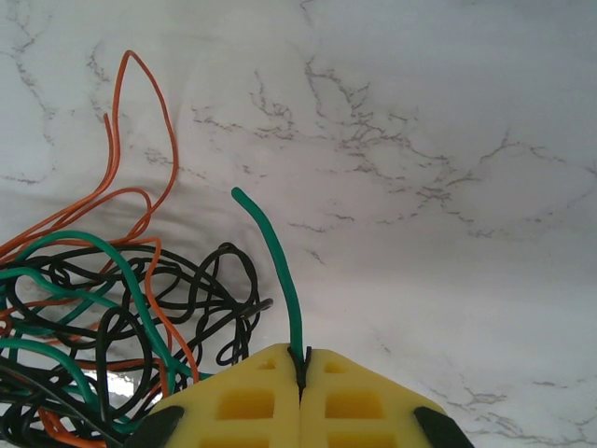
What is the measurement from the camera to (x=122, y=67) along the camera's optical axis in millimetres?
170

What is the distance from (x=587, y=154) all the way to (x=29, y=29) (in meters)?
0.260

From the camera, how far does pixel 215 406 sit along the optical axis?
0.066 m

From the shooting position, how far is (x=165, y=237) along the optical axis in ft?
0.554

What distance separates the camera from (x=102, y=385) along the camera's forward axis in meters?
0.140

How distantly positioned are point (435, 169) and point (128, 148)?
0.140m

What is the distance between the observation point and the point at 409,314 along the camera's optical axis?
16.3 cm

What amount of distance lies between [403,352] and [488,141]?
10.0 centimetres

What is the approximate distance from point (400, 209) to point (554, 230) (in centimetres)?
6.7

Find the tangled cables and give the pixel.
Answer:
[122,318]

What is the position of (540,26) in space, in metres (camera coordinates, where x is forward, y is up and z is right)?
(0.159, 0.087, 0.105)

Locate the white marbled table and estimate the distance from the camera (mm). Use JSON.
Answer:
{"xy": [448, 187], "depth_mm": 162}

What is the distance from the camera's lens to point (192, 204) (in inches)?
6.62

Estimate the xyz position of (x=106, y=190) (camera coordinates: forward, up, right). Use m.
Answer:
(0.170, 0.017, -0.089)

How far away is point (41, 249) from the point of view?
6.67 inches

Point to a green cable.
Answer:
(281, 271)

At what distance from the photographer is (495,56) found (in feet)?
0.526
